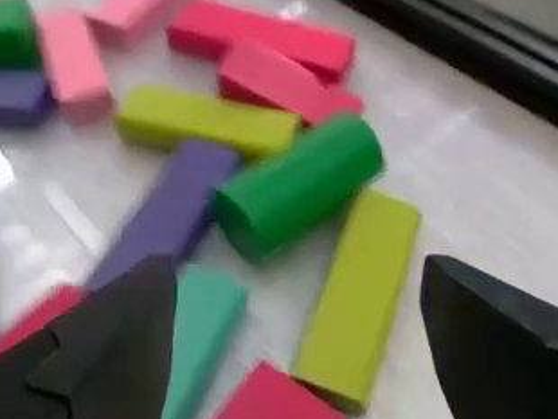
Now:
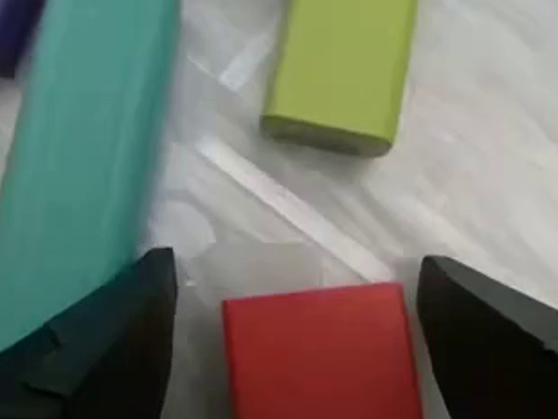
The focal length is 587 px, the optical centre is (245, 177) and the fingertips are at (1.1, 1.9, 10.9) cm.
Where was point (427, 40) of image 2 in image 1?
[401, 345]
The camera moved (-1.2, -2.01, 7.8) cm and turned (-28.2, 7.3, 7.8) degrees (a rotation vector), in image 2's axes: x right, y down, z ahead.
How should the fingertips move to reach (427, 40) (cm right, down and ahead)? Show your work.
In image 1: (401, 345)
Lens distortion: small
With the camera's turn undone = (401, 345) rotated by (28.2, -7.3, -7.8) degrees = (322, 33)
Disparity in x = 322 - 427 = -105 px
Pixels from centre = 322 - 245 = 77 px
Depth = (focal length * move right - pixels from centre * move ahead) / disparity = (587 * (-1.2) - 77 * 7.8) / (-105) = (-704.4 - 600.6) / (-105) = -1305 / (-105) = 12.4 cm
Right of the camera = (x - centre x) * depth / focal length = (427 - 245) * 12.4 / 587 = 3.8 cm
Down from the camera = (y - centre y) * depth / focal length = (40 - 177) * 12.4 / 587 = -2.9 cm
From the fingertips = (right, down, depth) - fingertips = (3.8, -2.9, 12.4) - (1.1, 1.9, 10.9) = (2.7, -4.8, 1.5) cm
Between the fingers? no
